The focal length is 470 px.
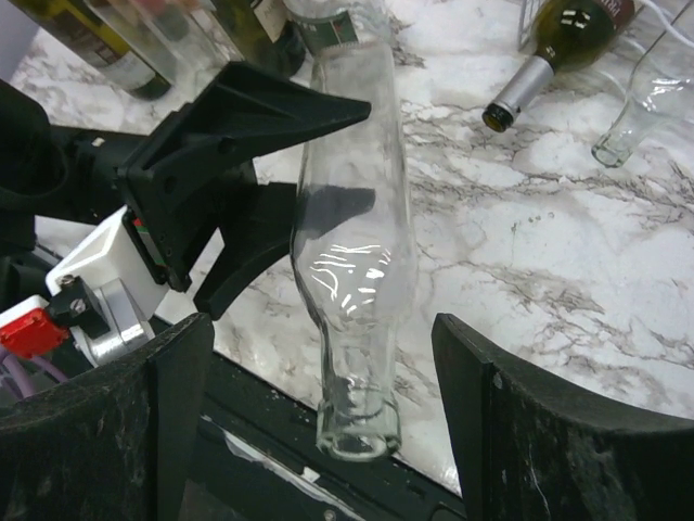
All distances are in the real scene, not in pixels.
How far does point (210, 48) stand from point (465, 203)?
14.64 inches

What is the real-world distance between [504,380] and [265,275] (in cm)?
43.6

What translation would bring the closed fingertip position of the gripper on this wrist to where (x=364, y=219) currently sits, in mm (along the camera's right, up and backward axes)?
(16, 40, -84)

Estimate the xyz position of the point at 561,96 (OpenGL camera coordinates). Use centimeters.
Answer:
(21.4, 16.4, -47.2)

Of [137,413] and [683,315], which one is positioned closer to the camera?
[137,413]

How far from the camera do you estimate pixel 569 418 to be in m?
0.067

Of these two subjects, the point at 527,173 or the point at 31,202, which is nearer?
the point at 31,202

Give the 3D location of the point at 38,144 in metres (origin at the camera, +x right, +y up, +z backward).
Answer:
(-0.159, 0.059, -0.238)

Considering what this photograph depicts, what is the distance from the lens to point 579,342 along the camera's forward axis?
1.398ft

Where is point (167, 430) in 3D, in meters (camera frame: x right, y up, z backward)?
(-0.042, -0.039, -0.108)

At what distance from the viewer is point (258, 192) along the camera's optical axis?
1.014ft

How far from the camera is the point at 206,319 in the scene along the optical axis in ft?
0.469

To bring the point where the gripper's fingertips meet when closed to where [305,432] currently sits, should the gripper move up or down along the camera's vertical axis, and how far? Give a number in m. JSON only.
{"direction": "down", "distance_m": 0.151}

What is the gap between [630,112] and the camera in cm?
45.1

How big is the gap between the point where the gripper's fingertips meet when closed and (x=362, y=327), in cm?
7.2

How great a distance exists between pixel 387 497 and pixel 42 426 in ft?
1.414

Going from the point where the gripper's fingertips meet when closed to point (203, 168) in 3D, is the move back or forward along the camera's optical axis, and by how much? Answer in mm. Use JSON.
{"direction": "forward", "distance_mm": 64}

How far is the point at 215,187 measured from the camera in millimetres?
260

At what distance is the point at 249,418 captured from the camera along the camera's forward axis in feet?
1.578

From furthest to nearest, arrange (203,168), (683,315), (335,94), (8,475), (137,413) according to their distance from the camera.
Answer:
1. (683,315)
2. (335,94)
3. (203,168)
4. (137,413)
5. (8,475)

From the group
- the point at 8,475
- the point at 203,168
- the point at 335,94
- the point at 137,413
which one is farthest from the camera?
the point at 335,94

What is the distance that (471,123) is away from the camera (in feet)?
1.602

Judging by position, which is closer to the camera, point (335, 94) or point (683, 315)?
point (335, 94)

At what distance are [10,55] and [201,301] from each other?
2.181 feet

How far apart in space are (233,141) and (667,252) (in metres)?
0.401

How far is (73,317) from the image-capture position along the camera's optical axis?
0.183 m

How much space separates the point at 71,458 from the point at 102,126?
63.1cm
